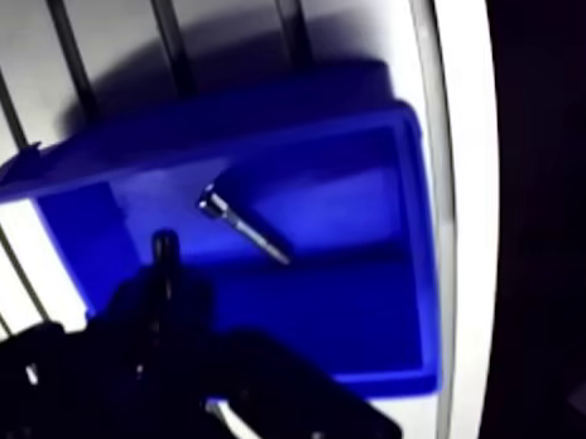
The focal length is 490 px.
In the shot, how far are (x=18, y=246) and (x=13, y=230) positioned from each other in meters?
0.01

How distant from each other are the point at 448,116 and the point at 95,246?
17.0 cm

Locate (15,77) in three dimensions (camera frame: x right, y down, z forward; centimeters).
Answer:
(-13.4, -7.1, 20.1)

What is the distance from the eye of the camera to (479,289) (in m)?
0.22

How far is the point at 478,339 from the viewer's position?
0.24m

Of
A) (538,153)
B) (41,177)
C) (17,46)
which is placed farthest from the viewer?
(538,153)

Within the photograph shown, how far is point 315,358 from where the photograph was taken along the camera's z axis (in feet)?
0.58

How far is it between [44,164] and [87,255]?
0.06 metres

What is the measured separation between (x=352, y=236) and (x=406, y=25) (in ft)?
0.31

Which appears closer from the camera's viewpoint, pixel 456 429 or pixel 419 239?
pixel 419 239

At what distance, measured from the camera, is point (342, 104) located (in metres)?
0.13

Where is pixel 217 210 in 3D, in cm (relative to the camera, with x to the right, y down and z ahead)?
(-3.2, -0.4, 20.4)

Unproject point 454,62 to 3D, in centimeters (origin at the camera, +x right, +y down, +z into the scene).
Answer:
(6.3, -6.0, 17.2)

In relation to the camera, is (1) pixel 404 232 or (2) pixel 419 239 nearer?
(2) pixel 419 239

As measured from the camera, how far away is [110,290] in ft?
0.74

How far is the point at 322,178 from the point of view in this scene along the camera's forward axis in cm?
20.3

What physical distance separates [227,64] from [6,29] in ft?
0.37

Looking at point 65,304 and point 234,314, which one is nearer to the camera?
point 234,314

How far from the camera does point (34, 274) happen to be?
266 millimetres

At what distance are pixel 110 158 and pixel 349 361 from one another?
110 mm

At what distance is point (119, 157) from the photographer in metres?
0.14

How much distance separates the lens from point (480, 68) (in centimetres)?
17.2

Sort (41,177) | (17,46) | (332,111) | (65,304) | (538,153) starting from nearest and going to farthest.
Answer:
(332,111)
(41,177)
(17,46)
(65,304)
(538,153)
